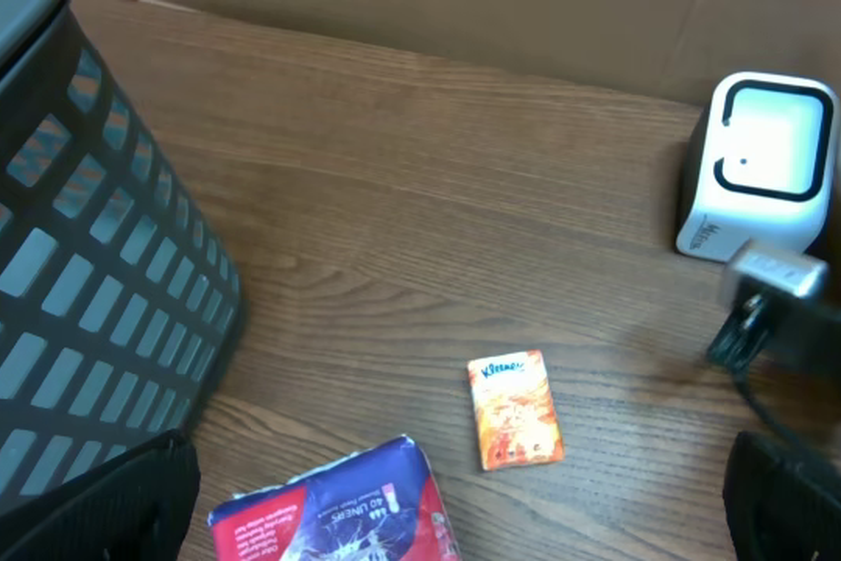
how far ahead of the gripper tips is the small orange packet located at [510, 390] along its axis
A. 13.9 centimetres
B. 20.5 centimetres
B
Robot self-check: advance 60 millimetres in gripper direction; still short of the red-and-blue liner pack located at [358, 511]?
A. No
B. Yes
B
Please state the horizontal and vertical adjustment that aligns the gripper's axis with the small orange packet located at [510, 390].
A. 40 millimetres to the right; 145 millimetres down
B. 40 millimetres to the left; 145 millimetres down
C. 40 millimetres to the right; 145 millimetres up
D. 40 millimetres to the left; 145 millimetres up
A
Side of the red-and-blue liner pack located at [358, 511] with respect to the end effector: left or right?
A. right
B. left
B
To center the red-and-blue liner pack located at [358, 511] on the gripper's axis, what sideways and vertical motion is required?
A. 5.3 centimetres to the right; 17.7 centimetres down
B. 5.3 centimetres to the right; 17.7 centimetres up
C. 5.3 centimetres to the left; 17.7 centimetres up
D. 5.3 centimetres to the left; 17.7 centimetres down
D
